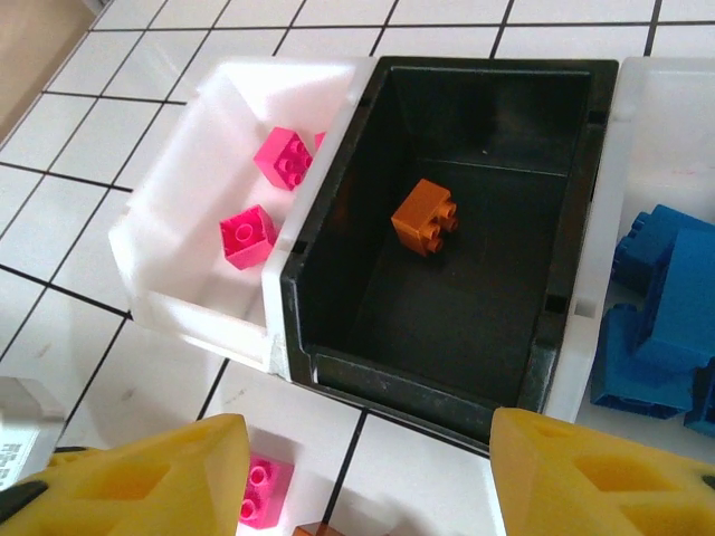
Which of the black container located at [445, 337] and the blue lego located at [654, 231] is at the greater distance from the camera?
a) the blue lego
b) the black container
b)
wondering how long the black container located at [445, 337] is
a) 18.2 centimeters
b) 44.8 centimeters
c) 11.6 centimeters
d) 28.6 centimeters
a)
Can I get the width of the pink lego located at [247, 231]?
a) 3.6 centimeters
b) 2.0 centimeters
a)
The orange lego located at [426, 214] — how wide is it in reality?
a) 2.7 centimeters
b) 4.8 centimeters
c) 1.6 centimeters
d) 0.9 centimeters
a)
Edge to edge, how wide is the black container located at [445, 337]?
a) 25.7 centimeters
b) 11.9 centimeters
b)
